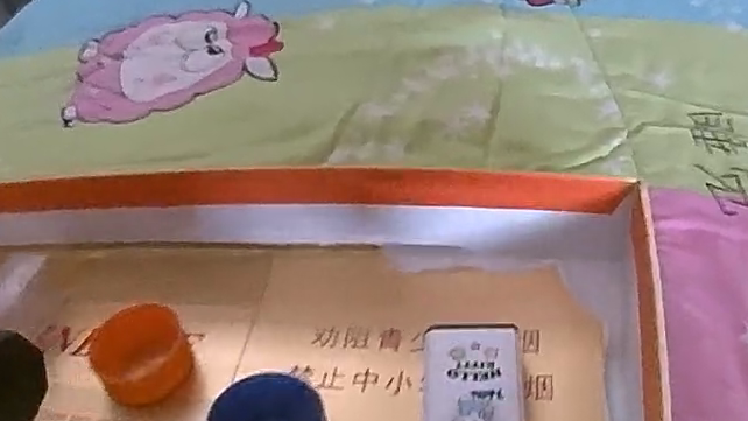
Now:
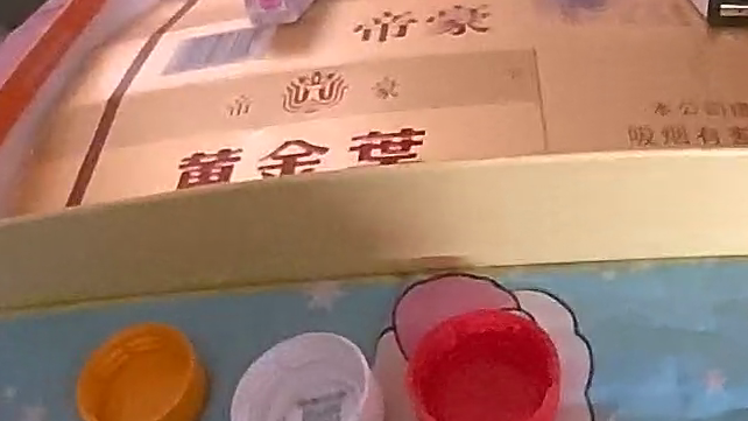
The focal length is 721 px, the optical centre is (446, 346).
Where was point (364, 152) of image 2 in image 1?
out of view
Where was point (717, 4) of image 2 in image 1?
out of view
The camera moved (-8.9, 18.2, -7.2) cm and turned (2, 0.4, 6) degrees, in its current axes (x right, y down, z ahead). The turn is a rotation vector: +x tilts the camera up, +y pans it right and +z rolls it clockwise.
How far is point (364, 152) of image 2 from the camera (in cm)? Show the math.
In image 1: out of view, so can't triangulate
Depth ≈ 20.1 cm
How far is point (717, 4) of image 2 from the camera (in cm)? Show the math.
In image 1: out of view, so can't triangulate
Depth ≈ 21.6 cm
